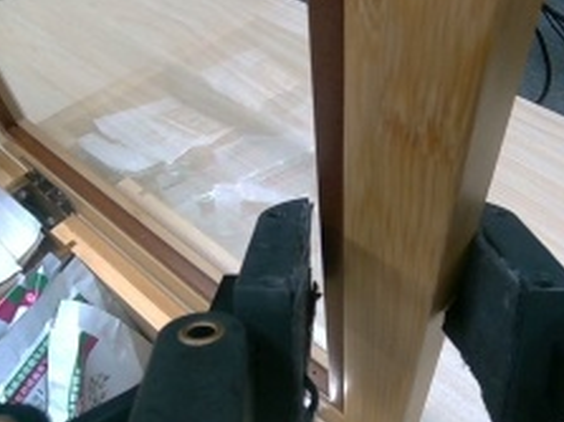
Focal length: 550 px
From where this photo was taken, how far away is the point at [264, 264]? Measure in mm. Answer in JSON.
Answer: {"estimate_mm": 80}
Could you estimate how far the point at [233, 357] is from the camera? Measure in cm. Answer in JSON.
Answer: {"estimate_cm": 6.6}
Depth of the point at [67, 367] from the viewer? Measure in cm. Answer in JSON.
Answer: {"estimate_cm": 18.9}
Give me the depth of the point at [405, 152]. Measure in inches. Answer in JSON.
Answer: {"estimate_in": 2.8}
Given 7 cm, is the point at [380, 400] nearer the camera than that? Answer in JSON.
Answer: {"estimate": false}
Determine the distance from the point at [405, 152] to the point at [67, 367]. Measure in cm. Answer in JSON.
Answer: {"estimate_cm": 15.9}
